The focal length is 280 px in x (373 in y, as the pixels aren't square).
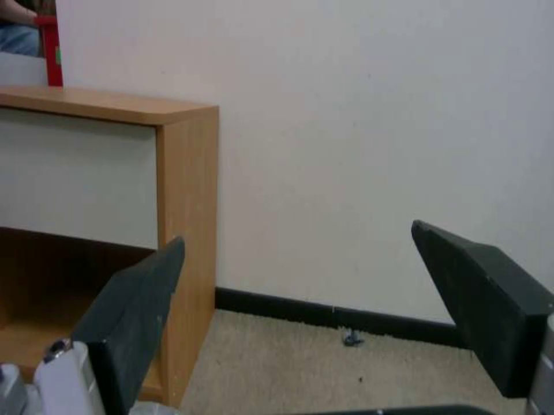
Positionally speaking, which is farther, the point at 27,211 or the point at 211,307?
the point at 211,307

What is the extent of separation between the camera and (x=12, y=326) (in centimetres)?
59.7

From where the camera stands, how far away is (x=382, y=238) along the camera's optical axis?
2.709 ft

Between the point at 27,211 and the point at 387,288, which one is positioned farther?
the point at 387,288

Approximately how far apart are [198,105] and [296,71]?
0.836 ft

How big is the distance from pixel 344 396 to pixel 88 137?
0.669 metres

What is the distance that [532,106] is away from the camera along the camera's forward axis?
2.335 feet

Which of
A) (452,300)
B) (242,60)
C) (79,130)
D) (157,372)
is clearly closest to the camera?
(452,300)

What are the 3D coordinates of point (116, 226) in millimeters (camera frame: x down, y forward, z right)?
(23, 470, -270)

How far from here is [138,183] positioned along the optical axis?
0.447 metres

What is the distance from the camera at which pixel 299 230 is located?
83.2 cm

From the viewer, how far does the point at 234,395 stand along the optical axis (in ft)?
2.082

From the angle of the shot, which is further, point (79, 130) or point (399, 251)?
point (399, 251)

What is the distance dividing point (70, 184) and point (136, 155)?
4.82 inches

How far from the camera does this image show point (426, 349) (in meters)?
0.858

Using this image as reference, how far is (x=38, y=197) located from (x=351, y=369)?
742 millimetres

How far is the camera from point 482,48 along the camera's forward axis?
26.91 inches

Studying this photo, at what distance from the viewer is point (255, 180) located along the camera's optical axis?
0.799 metres

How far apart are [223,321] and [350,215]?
1.441ft

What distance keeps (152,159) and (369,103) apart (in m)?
0.543

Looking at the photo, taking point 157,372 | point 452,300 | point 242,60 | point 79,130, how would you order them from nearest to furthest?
1. point 452,300
2. point 79,130
3. point 157,372
4. point 242,60

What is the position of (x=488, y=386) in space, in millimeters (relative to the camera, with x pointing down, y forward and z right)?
(369, 765, 578)

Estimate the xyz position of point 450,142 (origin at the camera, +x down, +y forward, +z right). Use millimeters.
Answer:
(-130, 745, 459)
